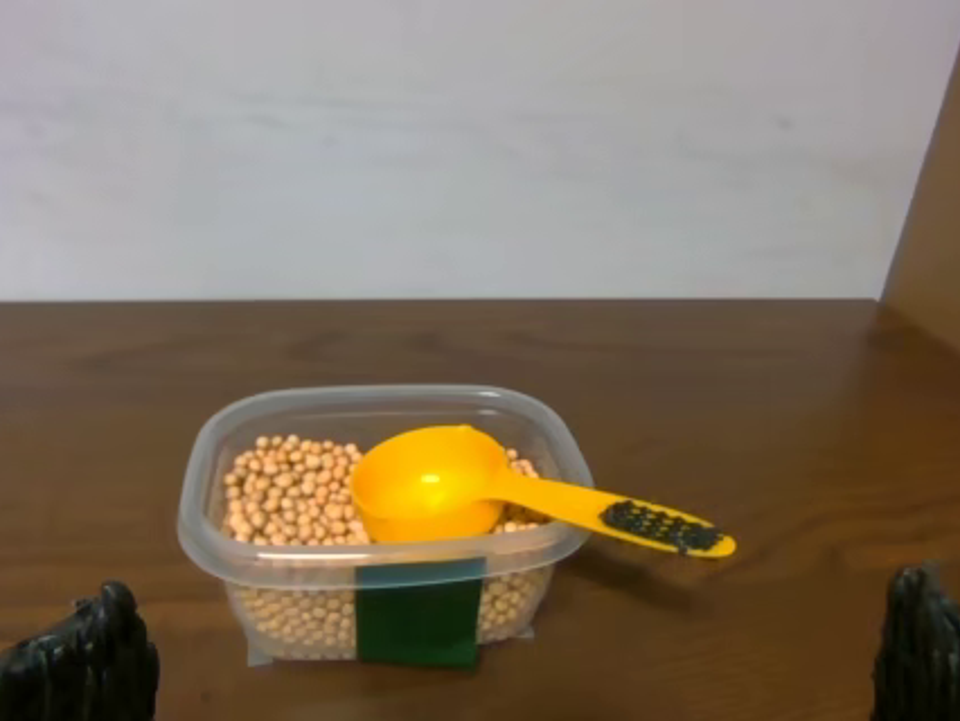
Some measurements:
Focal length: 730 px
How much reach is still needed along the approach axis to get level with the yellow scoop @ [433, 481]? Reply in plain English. Along where the gripper points, the separation between its tips and the yellow scoop @ [433, 481] is 7.3 inches.
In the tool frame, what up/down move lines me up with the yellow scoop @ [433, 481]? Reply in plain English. The gripper's vertical error to the yellow scoop @ [433, 481], expressed in its own frame, is 3.2 inches down.
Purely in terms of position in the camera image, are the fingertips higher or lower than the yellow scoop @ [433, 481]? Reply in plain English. The fingertips are lower in the camera image.
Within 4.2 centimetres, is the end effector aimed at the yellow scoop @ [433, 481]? no
